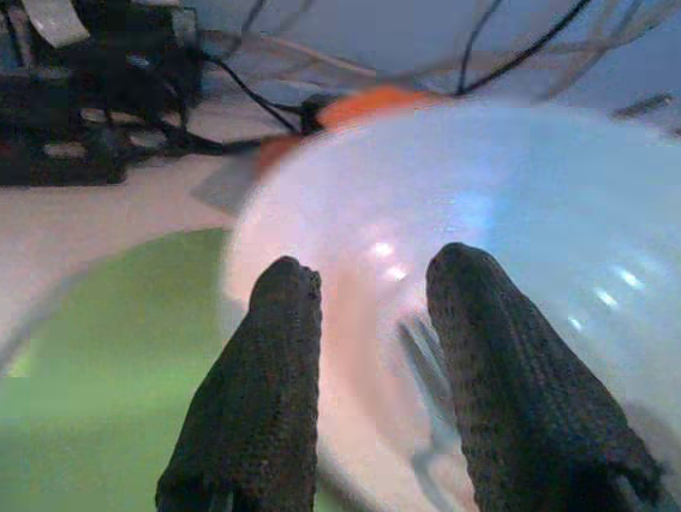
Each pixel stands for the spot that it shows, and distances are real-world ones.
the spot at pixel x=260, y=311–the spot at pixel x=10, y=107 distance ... 33.5 cm
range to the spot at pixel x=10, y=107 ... 31.8 cm
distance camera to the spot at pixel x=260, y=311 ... 7.8 cm
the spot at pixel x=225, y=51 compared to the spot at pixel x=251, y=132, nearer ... The spot at pixel x=251, y=132
